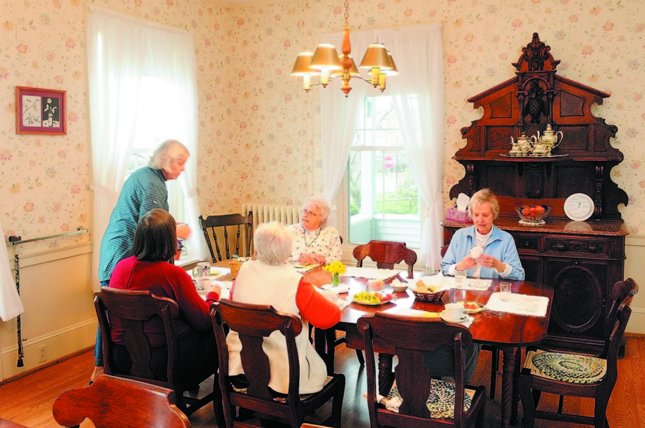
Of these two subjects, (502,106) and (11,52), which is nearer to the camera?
(11,52)

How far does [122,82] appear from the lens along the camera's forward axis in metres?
4.42

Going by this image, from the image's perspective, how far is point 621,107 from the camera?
14.4ft

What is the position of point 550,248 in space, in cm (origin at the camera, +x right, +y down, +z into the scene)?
(162, 24, 412)

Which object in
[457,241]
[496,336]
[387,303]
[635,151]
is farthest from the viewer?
[635,151]

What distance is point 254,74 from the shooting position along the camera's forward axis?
222 inches

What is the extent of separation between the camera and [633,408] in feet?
10.7

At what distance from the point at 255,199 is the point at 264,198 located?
109 millimetres

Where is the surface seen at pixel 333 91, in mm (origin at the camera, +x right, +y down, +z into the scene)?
(102, -1100, 5242)

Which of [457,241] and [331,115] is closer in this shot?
[457,241]

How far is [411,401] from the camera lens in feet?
7.28

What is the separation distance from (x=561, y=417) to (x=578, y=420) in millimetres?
71

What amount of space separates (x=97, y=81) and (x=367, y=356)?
3.07 meters

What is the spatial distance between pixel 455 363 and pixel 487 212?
153 cm

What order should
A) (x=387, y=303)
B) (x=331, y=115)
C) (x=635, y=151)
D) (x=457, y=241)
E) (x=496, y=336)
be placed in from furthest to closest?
(x=331, y=115), (x=635, y=151), (x=457, y=241), (x=387, y=303), (x=496, y=336)

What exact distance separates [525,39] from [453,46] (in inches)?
22.3

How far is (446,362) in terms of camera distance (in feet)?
9.02

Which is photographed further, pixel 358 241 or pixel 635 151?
pixel 358 241

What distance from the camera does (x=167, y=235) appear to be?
2699mm

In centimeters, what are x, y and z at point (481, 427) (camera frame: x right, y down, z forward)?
(72, 96, 263)

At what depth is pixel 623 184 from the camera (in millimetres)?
4434

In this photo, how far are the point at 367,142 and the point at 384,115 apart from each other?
289mm

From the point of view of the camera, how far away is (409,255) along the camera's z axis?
3.88m
